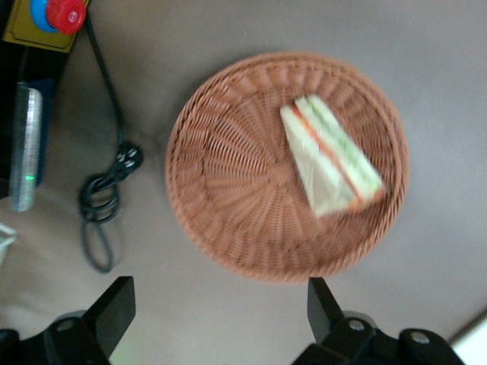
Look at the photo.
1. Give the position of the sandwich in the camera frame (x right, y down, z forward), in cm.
9.3, -0.7, 28.8
